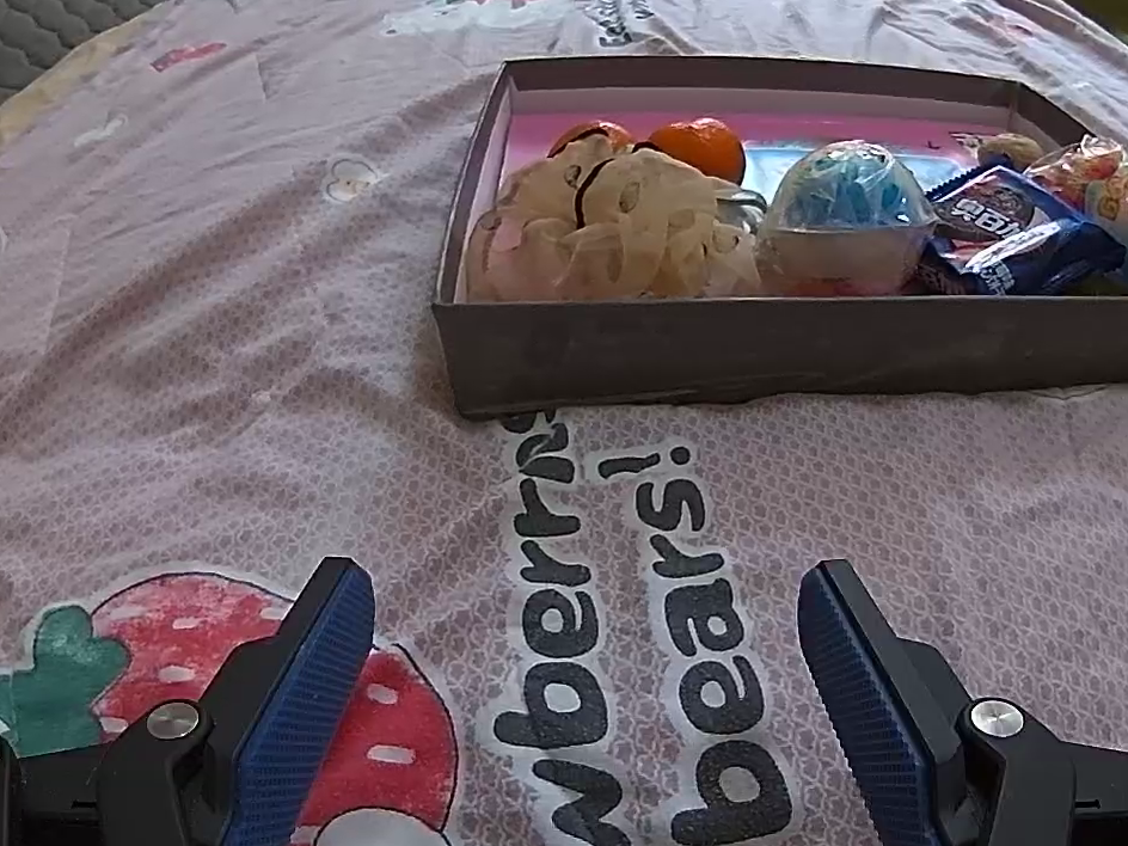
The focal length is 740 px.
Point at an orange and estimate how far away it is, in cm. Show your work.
Pixel: (700, 141)
Endpoints: (667, 124), (745, 164)
Size in the image = sqrt((745 - 667)^2 + (164 - 124)^2) = 88 px
Actual size ≈ 3.4 cm
Depth = focal length * actual size / size in the image = 740 * 3.4 / 88 = 28.6 cm
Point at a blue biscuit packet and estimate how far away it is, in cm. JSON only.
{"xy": [1006, 233], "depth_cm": 21.3}
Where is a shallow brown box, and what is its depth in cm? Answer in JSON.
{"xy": [515, 357], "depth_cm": 19.9}
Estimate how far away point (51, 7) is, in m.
0.617
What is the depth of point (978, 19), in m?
0.533
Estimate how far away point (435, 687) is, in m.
0.138
